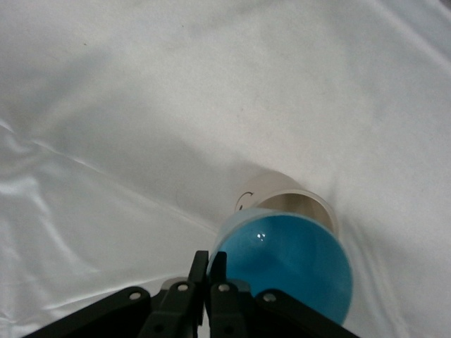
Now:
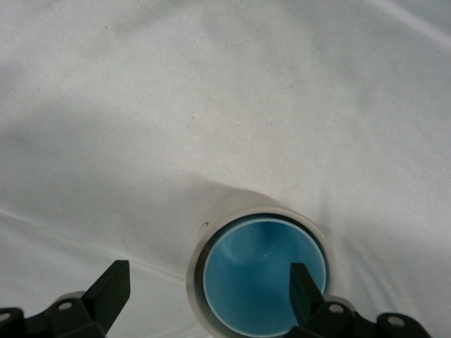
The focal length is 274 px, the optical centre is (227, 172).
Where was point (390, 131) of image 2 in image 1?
[394, 139]
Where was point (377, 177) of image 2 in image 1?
[377, 174]
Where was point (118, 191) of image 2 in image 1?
[176, 159]
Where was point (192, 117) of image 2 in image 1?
[241, 109]
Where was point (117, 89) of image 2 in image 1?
[185, 79]
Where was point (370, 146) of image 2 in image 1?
[376, 148]
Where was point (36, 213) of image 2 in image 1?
[112, 169]
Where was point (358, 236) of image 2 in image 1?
[354, 217]
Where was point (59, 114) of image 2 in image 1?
[137, 93]
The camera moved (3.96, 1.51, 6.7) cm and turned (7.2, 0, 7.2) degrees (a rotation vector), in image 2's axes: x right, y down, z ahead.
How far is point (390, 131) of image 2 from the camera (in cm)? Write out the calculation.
Same point in image 1: (394, 139)
Lens distortion: small
With the camera's turn undone = (394, 139) rotated by (-7.2, 0, -7.2) degrees = (389, 153)
Shift in y = 153 - 131 = 22 px
Pixels from centre = 153 - 172 = -19 px
Depth = (focal length * move down - pixels from centre * move ahead) / shift = (274 * 1.51 - (-19) * 6.7) / 22 = (413.74 - (-127.3)) / 22 = 541.04 / 22 = 24.6 cm
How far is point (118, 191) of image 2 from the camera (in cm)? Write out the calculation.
Same point in image 1: (176, 159)
Lens distortion: small
With the camera's turn undone = (176, 159) rotated by (-7.2, 0, -7.2) degrees = (177, 200)
Shift in x = 177 - 118 = 59 px
Pixels from centre = 177 - 227 = -50 px
Depth = (focal length * move right - pixels from centre * move ahead) / shift = (274 * 3.96 - (-50) * 6.7) / 59 = (1085.04 - (-335)) / 59 = 1420.04 / 59 = 24.1 cm
